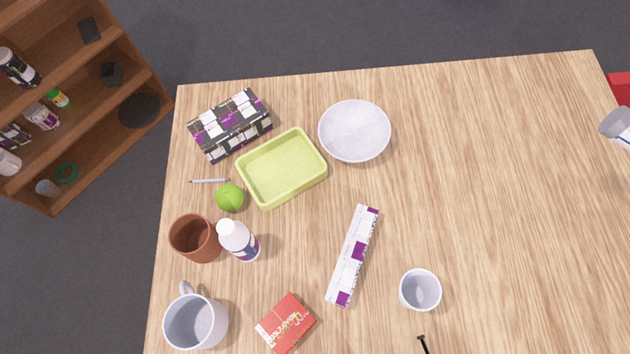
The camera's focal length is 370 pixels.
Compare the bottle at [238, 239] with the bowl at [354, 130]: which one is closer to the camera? bottle
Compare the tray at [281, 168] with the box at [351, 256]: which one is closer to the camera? box
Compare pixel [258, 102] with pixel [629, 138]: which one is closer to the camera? pixel [629, 138]
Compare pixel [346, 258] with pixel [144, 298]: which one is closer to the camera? pixel [346, 258]
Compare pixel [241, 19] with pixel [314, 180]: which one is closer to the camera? pixel [314, 180]
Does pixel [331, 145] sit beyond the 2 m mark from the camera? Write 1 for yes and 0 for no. 0
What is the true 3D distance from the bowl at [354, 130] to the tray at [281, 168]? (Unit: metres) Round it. 0.19
